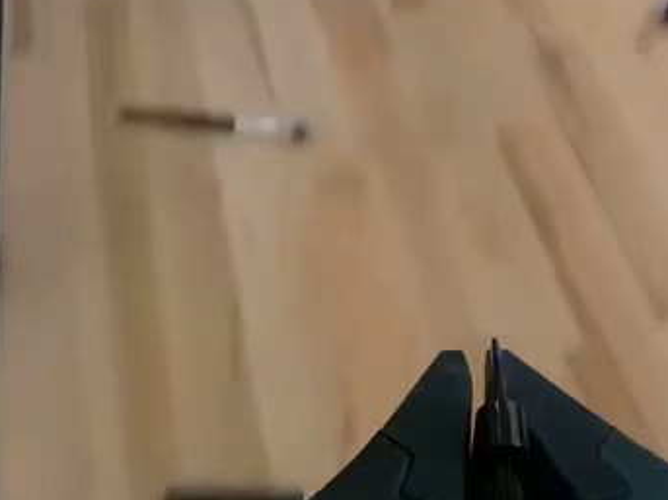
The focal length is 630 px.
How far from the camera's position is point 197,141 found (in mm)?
441

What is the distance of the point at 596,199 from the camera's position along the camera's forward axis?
1.219ft

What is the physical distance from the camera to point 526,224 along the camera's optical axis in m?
0.371

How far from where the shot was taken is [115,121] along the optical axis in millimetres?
460

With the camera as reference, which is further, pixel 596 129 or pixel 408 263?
pixel 596 129

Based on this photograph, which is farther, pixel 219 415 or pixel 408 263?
pixel 408 263

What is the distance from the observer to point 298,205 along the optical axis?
40.3cm

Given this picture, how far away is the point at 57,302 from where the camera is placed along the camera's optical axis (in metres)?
0.395

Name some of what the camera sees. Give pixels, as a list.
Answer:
- thin brush [493,397]

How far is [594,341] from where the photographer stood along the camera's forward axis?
32.9cm

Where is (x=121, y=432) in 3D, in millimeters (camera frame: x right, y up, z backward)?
(-110, -96, -349)

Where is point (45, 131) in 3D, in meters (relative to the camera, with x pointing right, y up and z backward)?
(-0.192, 0.080, -0.464)

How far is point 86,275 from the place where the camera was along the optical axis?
0.401 metres

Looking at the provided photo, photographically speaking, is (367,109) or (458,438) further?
(367,109)

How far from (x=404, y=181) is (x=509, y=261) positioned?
85mm

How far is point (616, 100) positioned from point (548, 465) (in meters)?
0.396

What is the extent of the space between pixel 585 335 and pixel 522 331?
0.112 ft

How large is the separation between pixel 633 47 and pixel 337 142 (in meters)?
0.219
